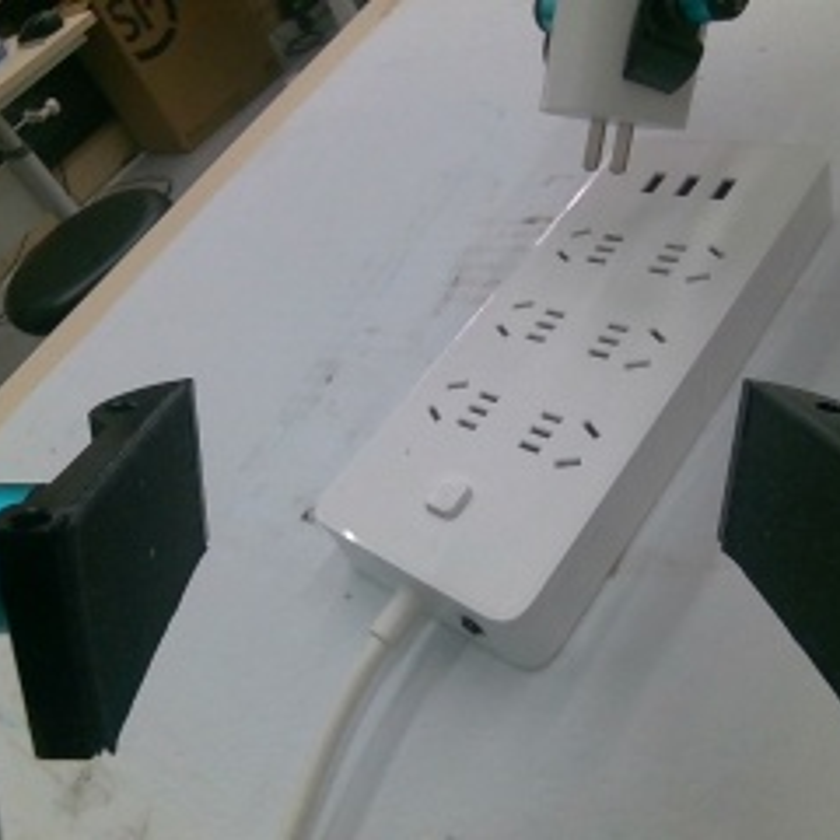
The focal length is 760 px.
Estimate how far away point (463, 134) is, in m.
0.448
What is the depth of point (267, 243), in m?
0.455
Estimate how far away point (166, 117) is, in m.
2.386
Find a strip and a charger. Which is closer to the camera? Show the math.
Strip: pixel (582, 372), depth ≈ 24.8 cm
Charger: pixel (600, 57), depth ≈ 22.5 cm
Depths: 22.5 < 24.8
Answer: charger
